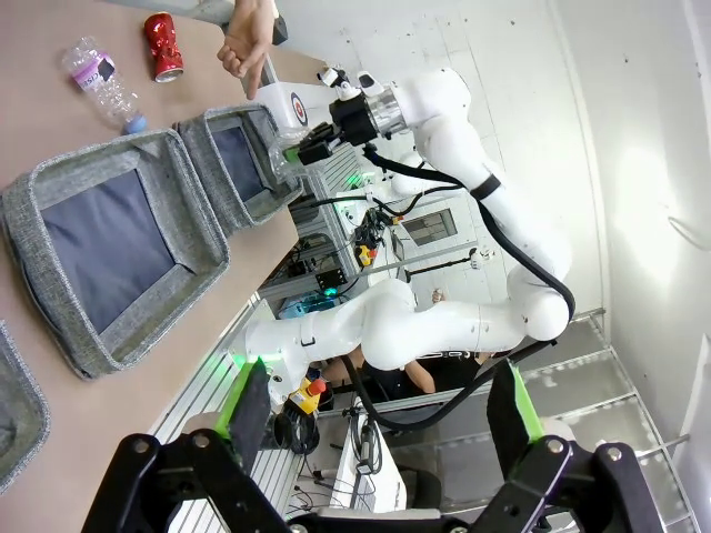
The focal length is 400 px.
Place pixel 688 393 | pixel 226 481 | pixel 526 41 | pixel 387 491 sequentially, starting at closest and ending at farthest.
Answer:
pixel 226 481 < pixel 387 491 < pixel 688 393 < pixel 526 41

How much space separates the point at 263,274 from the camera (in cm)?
81.7

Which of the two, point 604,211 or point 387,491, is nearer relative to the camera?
point 387,491

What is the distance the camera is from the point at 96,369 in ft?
1.120

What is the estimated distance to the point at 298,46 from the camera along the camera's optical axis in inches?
115.11

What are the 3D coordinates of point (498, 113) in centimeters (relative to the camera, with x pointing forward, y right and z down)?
(302.2, 113.4, -130.2)

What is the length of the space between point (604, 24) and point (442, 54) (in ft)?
4.364

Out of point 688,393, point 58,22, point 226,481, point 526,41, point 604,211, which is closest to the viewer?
point 226,481

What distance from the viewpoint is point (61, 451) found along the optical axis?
0.300 metres

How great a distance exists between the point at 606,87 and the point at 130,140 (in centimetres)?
322.8

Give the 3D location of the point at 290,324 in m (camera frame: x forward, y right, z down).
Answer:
(0.909, -0.160, 0.121)

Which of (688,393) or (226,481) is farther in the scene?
(688,393)

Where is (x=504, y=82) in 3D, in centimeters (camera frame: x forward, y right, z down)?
(291.9, 118.5, -155.3)

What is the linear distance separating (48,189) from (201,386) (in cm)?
51.3

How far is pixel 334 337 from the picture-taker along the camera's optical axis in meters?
0.866

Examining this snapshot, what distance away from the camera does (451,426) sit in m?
3.100

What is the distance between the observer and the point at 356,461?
3.623 ft

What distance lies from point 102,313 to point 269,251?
48.4 centimetres

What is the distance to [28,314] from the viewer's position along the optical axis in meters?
0.307

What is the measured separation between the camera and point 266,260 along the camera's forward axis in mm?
844

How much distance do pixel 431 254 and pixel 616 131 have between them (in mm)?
1819

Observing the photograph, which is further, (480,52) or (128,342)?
(480,52)

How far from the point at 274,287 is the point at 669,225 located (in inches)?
102.76
